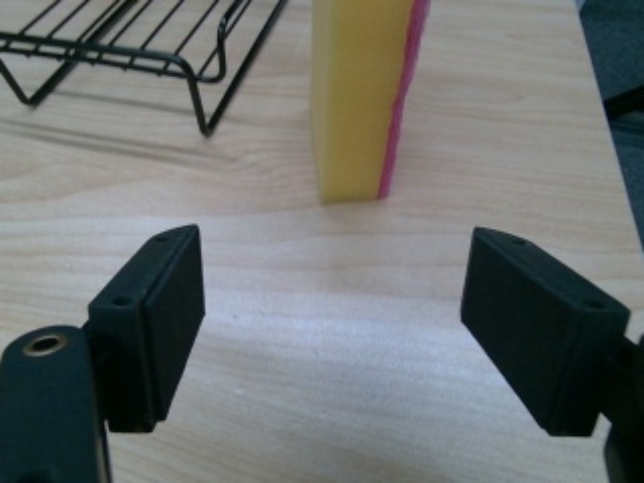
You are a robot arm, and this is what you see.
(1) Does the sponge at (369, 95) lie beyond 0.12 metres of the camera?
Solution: yes
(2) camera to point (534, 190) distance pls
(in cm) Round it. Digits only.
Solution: 20
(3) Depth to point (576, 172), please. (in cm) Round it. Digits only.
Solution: 21
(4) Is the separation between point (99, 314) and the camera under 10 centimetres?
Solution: yes
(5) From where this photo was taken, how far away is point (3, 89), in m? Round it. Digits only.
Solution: 0.24
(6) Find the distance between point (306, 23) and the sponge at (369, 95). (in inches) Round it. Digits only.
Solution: 6
